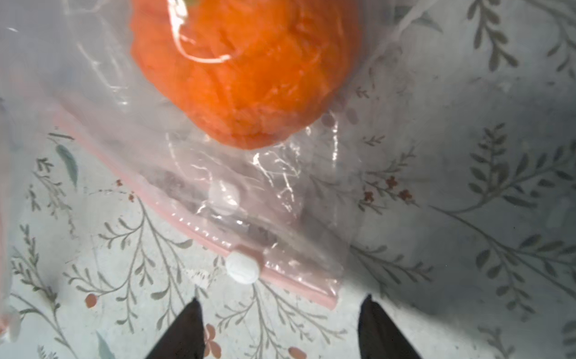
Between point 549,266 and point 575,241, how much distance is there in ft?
0.04

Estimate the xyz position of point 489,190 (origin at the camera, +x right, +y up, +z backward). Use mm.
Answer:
(69, -3, -106)

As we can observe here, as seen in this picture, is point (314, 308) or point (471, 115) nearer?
point (471, 115)

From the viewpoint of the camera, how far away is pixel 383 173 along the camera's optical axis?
0.12m

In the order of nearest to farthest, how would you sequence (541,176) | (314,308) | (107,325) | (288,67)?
(288,67) → (541,176) → (314,308) → (107,325)

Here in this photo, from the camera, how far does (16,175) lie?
191 mm

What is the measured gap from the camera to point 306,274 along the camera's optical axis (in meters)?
0.14

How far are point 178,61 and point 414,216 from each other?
0.09m

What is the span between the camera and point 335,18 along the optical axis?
0.07 meters

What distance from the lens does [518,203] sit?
104 mm

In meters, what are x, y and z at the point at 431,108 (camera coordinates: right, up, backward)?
(0.051, 0.024, -0.106)

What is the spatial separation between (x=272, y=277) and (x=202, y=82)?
0.305 feet

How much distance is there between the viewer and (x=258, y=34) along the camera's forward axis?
0.07 m

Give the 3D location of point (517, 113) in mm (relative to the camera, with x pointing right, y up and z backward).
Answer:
(75, 20, -99)

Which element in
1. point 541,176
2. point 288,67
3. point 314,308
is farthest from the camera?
point 314,308

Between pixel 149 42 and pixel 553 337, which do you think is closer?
pixel 149 42

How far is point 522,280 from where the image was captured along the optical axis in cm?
10.8

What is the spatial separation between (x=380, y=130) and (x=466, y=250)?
50 millimetres

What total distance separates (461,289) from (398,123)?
6.0cm

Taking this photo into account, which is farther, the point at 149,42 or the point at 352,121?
the point at 352,121

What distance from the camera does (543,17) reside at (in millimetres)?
91

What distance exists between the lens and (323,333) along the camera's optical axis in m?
0.14

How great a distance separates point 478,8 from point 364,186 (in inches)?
2.70
